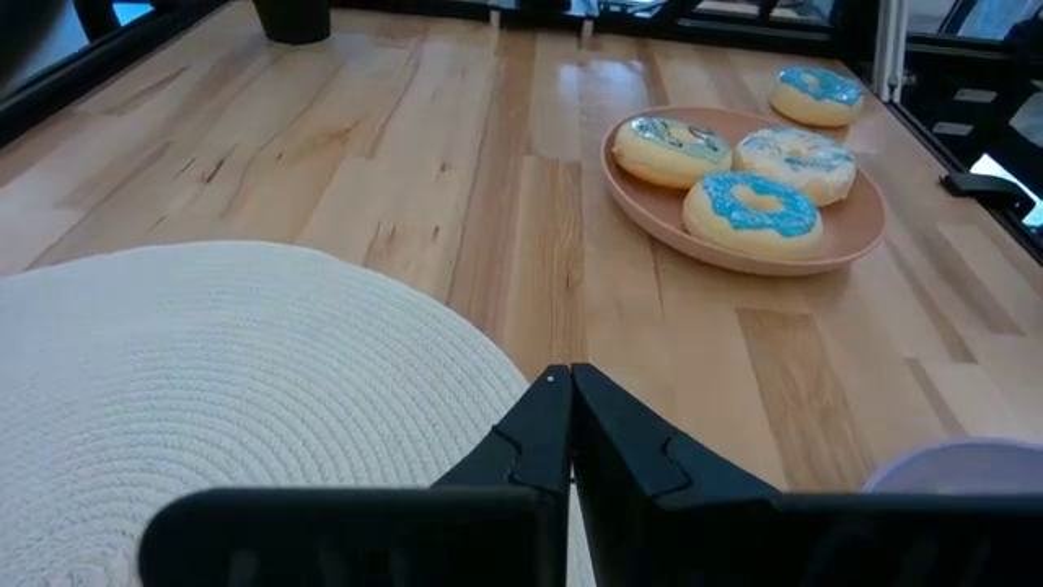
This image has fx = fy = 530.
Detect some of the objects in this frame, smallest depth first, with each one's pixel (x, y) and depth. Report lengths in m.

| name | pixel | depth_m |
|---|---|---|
| purple bowl | [967, 465] | 0.224 |
| white woven placemat | [134, 382] | 0.233 |
| blue frosted donut | [797, 216] | 0.310 |
| pink plate | [853, 225] | 0.347 |
| blue frosted donut | [817, 83] | 0.471 |

